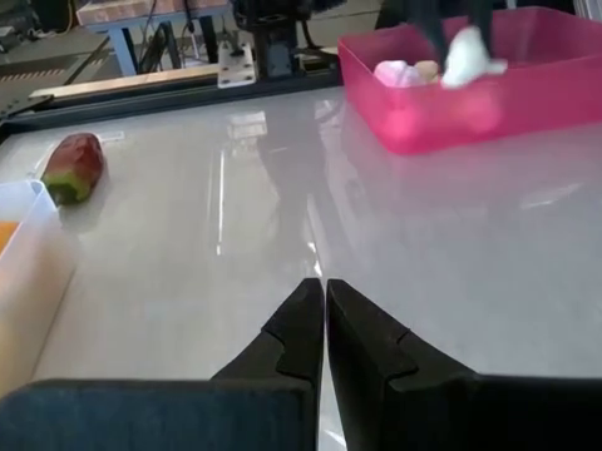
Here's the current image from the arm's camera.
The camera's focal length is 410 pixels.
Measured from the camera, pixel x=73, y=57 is 373.2 cm away.
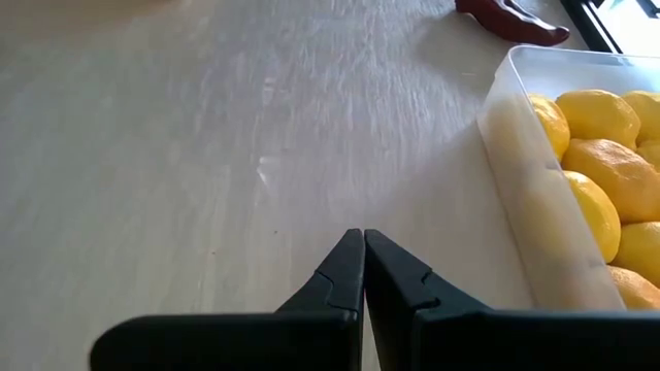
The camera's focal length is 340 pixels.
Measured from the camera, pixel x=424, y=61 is 34.2 cm away.
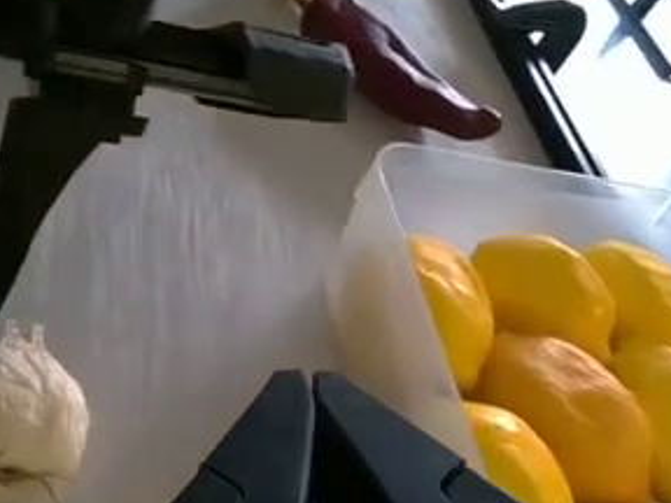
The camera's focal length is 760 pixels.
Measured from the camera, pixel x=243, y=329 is 29.8 cm away.
